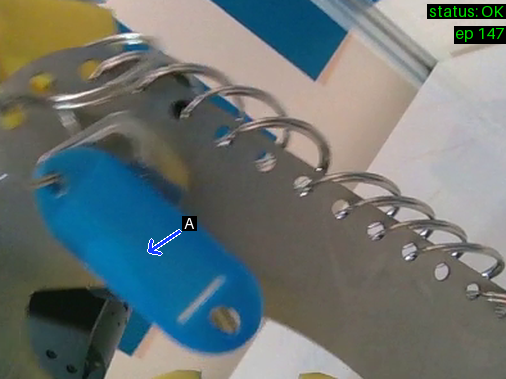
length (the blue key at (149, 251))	50 mm
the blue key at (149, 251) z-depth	89 mm
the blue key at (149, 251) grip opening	20 mm
